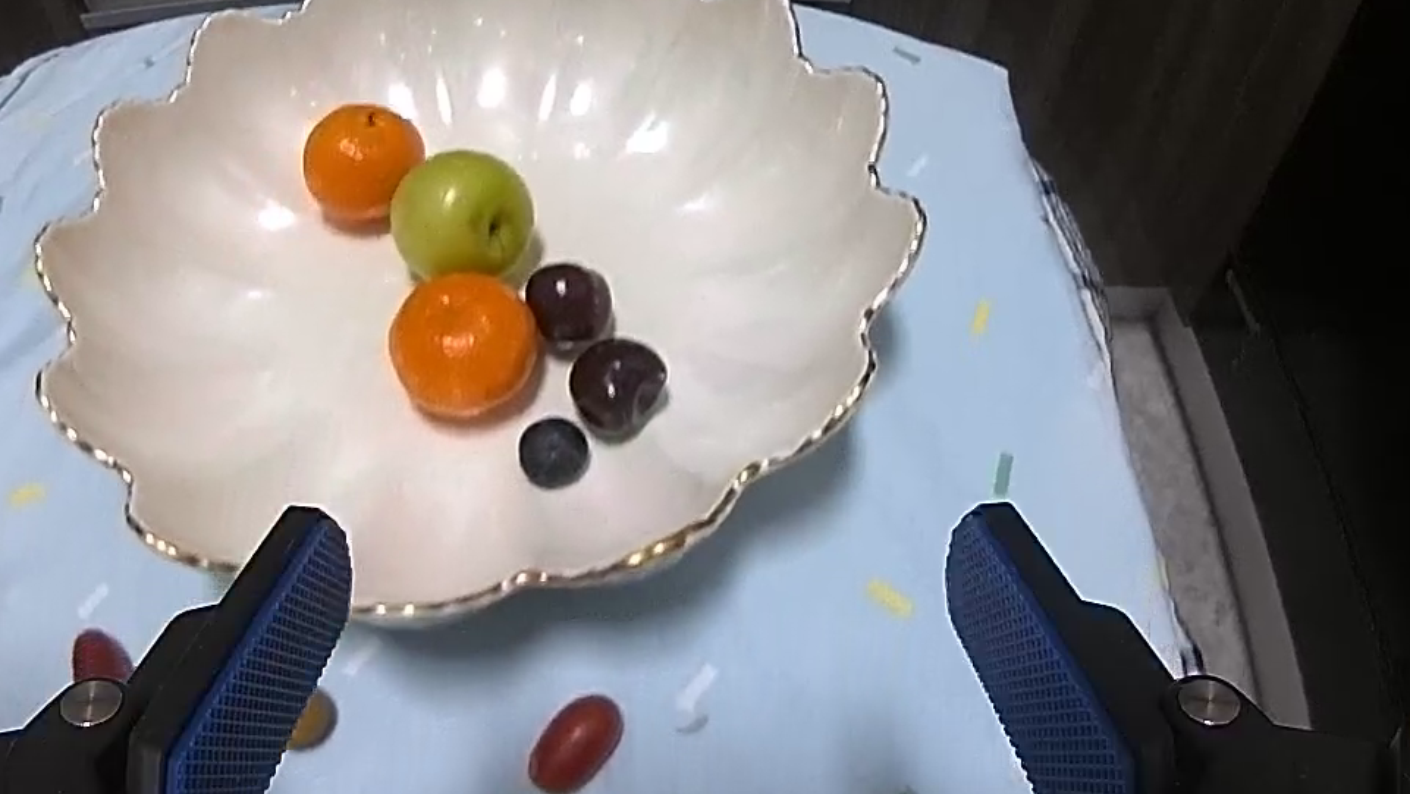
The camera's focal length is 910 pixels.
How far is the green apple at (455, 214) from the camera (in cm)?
31.2
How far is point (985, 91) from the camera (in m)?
0.39
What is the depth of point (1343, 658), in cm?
50.8
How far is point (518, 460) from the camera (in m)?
0.27
